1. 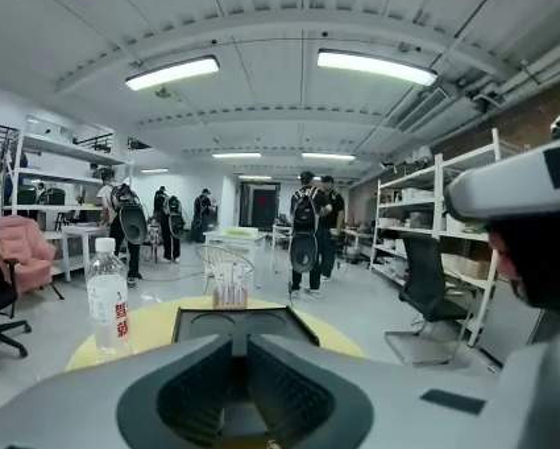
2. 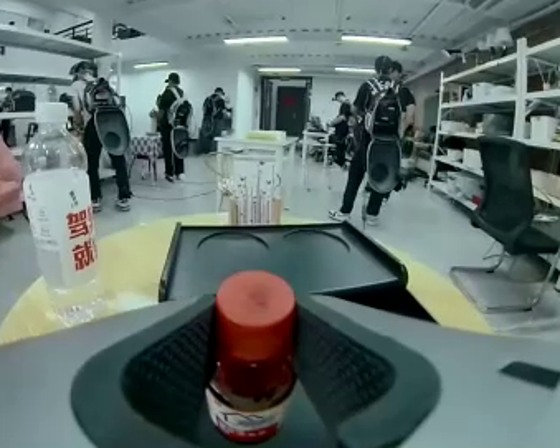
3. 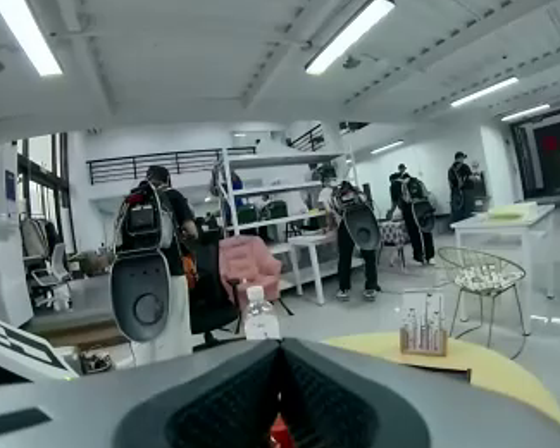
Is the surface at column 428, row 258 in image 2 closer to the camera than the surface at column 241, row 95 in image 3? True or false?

true

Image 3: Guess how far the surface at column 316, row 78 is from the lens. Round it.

11 feet

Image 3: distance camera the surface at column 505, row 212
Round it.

5 feet

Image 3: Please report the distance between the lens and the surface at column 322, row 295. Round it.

10 feet

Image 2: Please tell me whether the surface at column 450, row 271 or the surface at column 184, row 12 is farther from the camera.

the surface at column 184, row 12

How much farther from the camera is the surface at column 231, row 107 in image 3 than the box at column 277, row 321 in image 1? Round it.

11 feet

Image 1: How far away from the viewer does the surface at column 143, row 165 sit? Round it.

15 feet

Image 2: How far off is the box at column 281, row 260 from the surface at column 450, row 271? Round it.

6 feet

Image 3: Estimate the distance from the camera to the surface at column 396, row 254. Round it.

12 feet

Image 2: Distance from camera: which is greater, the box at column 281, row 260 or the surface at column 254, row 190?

the surface at column 254, row 190

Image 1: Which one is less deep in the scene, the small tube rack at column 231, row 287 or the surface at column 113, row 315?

the surface at column 113, row 315

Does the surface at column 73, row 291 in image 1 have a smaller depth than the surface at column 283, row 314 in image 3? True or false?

true

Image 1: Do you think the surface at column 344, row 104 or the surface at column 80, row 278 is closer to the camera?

the surface at column 80, row 278

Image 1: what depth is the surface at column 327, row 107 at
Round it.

10 feet

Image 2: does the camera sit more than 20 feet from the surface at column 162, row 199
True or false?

false

